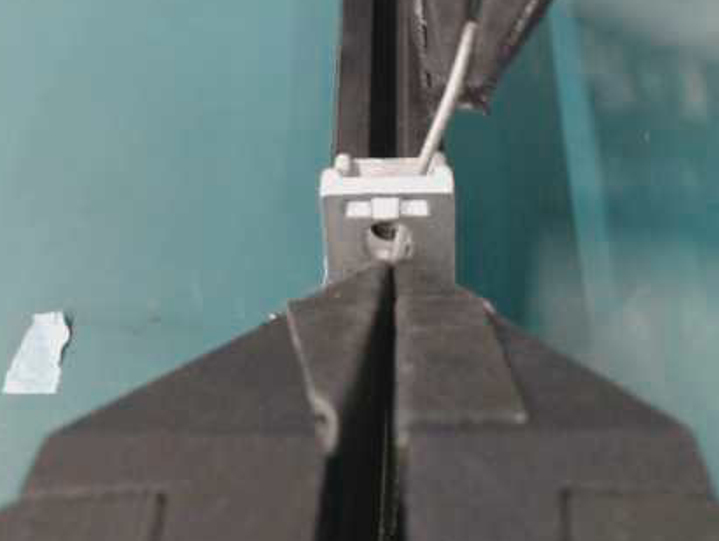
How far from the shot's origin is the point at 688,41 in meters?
0.262

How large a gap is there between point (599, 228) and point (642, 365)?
3.3cm

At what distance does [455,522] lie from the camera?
0.073m

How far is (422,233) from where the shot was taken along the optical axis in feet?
0.584

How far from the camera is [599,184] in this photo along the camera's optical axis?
0.239m

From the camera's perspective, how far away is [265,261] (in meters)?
0.229

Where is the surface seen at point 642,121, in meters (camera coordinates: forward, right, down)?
(0.248, 0.062, -0.033)

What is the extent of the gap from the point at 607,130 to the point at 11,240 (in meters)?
0.128

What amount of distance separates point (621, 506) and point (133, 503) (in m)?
0.032

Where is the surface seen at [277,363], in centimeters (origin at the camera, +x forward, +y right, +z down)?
(10.3, -0.7, 0.8)

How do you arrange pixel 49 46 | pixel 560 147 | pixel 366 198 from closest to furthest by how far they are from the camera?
pixel 366 198 < pixel 560 147 < pixel 49 46

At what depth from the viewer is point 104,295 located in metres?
0.227

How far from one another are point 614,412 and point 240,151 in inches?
6.70

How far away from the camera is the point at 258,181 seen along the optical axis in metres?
0.241

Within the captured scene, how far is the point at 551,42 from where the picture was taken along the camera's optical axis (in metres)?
0.264

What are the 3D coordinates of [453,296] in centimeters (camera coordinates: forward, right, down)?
(13.8, 1.1, 0.3)

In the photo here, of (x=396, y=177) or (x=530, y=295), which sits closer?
(x=396, y=177)

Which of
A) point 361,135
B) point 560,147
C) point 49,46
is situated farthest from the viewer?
point 49,46

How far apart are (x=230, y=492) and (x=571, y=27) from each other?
0.697ft

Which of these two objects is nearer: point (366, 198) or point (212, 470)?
point (212, 470)

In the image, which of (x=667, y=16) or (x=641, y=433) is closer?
(x=641, y=433)

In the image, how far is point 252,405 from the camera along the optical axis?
89mm

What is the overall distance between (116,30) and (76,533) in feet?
0.707
